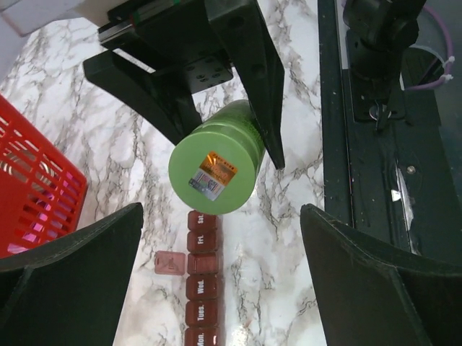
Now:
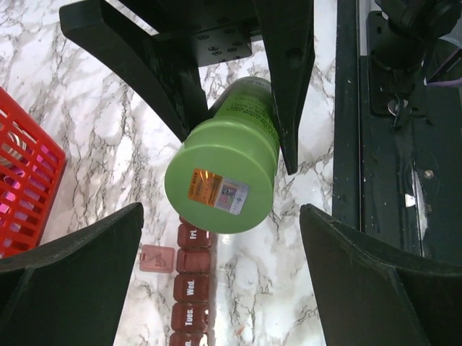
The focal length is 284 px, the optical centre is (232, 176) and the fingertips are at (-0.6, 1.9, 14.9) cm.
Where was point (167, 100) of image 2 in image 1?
[167, 120]
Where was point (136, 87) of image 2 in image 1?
[142, 112]
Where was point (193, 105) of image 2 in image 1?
[190, 123]
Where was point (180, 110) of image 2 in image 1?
[179, 128]
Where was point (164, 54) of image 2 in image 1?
[162, 86]
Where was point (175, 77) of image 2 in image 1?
[172, 102]
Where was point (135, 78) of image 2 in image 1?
[141, 106]
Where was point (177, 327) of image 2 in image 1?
[191, 323]
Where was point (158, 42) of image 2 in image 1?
[156, 77]
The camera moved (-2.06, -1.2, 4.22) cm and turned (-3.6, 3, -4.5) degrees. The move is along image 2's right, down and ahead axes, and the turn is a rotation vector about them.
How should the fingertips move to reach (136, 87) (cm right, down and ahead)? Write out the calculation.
Same point in image 1: (142, 112)
Lens distortion: small
Without the rotation = (142, 112) rotated by (3.6, -3, 4.5) degrees = (130, 84)
Parallax in x = 130 - 136 = -6 px, too small to triangulate
Depth by eye: about 14.2 cm
Right of the camera = (x - centre x) * depth / focal length = (136 - 232) * 14.2 / 284 = -4.8 cm
Down from the camera = (y - centre y) * depth / focal length = (87 - 176) * 14.2 / 284 = -4.5 cm
From the fingertips = (right, down, depth) - fingertips = (-4.8, -4.5, 14.2) - (-0.6, 1.9, 14.9) = (-4.2, -6.4, -0.7) cm
Between the fingers? no
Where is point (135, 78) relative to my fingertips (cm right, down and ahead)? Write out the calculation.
Same point in image 1: (141, 106)
Lens distortion: small
Without the rotation = (141, 106) rotated by (3.6, -3, 4.5) degrees = (129, 77)
Parallax in x = 129 - 135 = -6 px, too small to triangulate
Depth by eye: about 13.7 cm
Right of the camera = (x - centre x) * depth / focal length = (135 - 232) * 13.7 / 284 = -4.7 cm
Down from the camera = (y - centre y) * depth / focal length = (78 - 176) * 13.7 / 284 = -4.7 cm
From the fingertips = (right, down, depth) - fingertips = (-4.7, -4.7, 13.7) - (-0.6, 1.9, 14.9) = (-4.1, -6.6, -1.2) cm
Between the fingers? no
